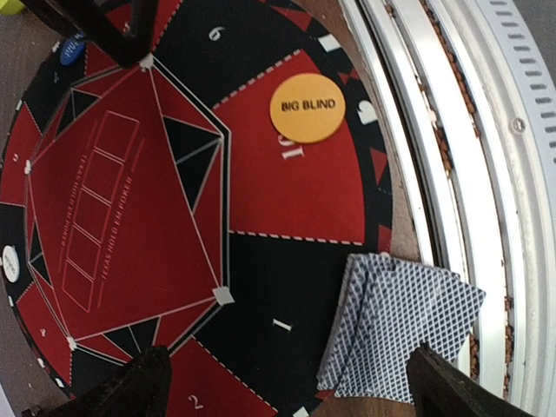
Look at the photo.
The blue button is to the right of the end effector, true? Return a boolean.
false

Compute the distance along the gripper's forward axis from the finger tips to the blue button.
~22 cm

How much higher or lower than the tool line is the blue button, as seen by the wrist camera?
up 16 cm

